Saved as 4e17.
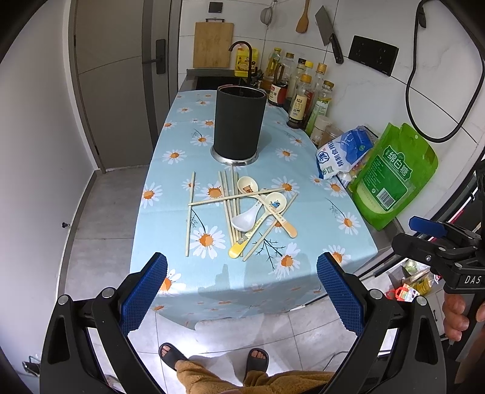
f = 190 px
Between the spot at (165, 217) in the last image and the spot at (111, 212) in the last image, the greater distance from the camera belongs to the spot at (111, 212) in the last image.
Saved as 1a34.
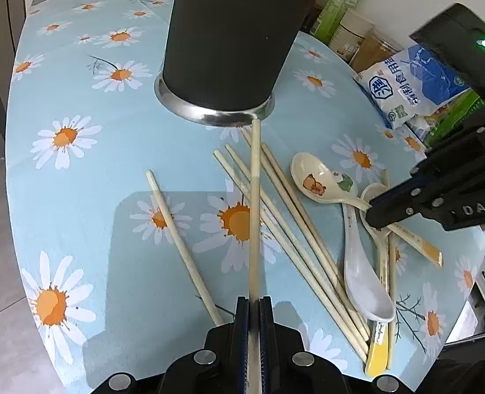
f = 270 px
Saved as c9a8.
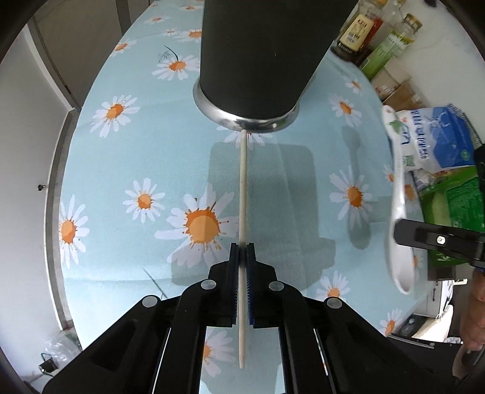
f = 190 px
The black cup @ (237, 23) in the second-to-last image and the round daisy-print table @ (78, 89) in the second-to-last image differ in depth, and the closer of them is the black cup.
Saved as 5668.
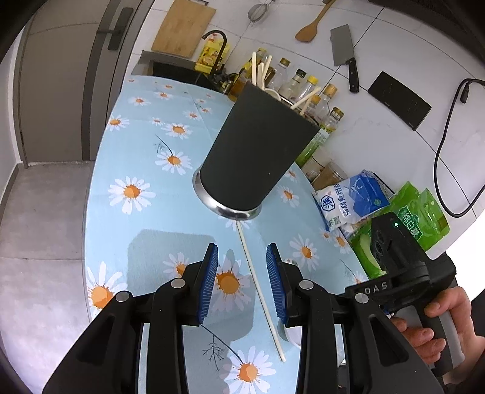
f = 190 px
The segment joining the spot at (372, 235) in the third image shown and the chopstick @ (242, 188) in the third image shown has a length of 151 mm.
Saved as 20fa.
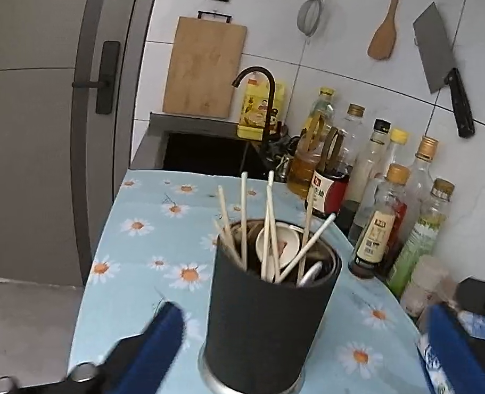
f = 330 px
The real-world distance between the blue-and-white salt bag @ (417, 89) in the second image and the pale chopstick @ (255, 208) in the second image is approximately 342 mm.
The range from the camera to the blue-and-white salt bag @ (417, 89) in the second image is 314 mm.
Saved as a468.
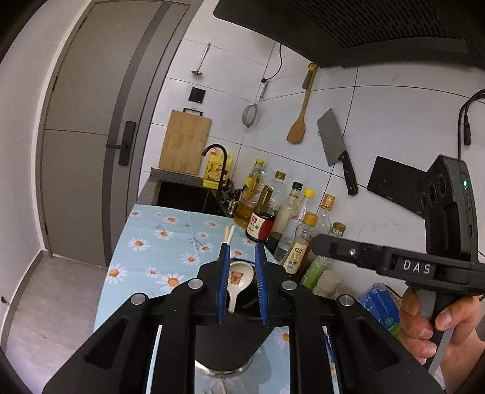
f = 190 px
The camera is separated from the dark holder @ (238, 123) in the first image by 354 mm.
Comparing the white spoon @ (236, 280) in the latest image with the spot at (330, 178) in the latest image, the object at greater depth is the spot at (330, 178) in the latest image.
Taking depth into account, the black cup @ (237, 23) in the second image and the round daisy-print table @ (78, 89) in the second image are 168 mm apart.
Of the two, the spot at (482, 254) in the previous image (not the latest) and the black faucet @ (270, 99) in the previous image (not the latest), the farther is the black faucet @ (270, 99) in the previous image (not the latest).
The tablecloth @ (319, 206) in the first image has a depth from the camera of 377 mm.
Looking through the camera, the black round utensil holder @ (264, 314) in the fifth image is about 238 mm away.
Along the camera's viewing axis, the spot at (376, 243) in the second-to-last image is 497 mm out.
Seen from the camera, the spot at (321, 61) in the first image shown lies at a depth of 498 mm.
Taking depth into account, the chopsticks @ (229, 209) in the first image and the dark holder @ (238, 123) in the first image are 174 mm apart.
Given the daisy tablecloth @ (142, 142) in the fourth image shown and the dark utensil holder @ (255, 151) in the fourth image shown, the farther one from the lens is the daisy tablecloth.
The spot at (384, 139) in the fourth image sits 352 mm from the camera.
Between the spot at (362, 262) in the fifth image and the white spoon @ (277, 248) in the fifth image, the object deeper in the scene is the spot at (362, 262) in the fifth image.
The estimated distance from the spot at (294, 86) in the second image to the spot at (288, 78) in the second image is 16 mm.
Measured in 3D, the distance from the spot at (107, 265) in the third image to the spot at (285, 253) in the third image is 149 mm.
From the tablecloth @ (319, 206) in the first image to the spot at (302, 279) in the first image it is 165 mm.
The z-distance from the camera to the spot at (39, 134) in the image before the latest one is 1167 mm.
